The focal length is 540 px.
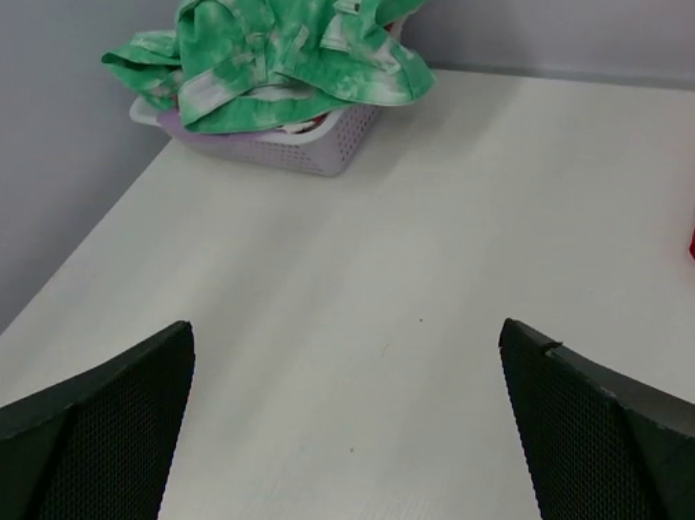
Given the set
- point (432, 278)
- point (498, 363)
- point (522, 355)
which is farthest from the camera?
point (432, 278)

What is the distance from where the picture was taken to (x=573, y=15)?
598mm

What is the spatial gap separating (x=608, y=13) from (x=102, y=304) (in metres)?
0.69

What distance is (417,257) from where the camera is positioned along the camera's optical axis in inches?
22.07

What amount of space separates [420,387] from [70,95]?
2.160ft

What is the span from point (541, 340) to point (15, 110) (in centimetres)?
81.1

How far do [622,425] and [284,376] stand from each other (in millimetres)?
473

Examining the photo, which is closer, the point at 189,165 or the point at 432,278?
the point at 432,278

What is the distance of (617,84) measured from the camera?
2.024ft

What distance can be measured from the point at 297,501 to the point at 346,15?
0.46 metres

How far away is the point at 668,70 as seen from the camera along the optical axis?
1.937 feet

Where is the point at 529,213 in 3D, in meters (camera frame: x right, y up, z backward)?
(0.184, 0.047, -0.544)

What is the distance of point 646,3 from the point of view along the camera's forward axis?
1.795 feet

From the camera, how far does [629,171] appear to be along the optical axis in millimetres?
531

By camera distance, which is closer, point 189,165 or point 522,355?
point 522,355

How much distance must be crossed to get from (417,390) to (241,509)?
0.19 metres

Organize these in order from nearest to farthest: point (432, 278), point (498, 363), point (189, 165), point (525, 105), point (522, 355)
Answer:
point (522, 355), point (498, 363), point (432, 278), point (525, 105), point (189, 165)

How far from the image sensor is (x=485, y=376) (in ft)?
1.53

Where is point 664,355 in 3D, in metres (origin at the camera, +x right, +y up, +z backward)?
(0.252, -0.076, -0.424)

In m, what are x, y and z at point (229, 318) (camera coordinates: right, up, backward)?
(-0.132, -0.065, -0.601)

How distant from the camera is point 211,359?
0.58 m

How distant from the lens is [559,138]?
0.59m

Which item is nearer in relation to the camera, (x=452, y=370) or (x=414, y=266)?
(x=452, y=370)
